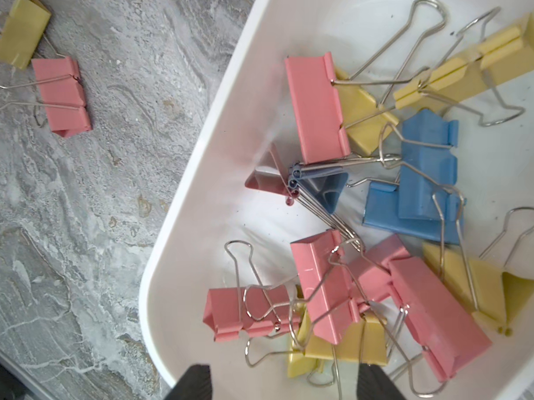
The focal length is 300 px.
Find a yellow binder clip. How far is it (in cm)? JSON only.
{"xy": [504, 291], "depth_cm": 13.6}
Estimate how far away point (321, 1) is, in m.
0.14
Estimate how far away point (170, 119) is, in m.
0.21
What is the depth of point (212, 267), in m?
0.19
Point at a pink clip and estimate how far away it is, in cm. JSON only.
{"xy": [310, 73], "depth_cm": 14.7}
